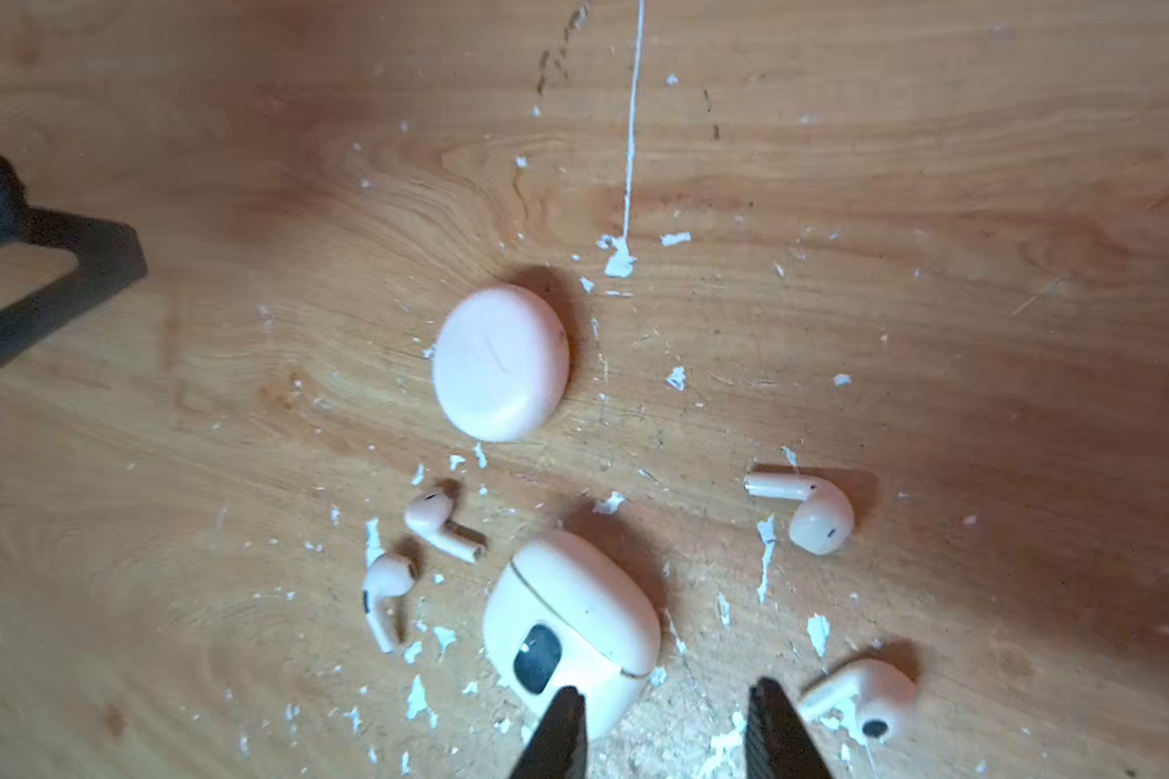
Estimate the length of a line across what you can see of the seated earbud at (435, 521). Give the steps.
Physical size ≈ 2.4 cm
Edges: (420, 498), (459, 558)
Size in the image = √((459 - 420)² + (558 - 498)²) = 72 px
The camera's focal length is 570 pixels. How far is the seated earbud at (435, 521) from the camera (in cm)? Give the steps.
Depth = focal length × physical size / size in the image = 570 × 2.4 / 72 = 19.0 cm
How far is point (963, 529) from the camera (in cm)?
15.2
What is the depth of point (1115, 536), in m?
0.140
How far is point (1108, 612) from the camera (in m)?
0.139
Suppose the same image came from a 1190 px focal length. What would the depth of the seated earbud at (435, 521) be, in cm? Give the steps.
Depth = focal length × physical size / size in the image = 1190 × 2.4 / 72 = 39.7 cm
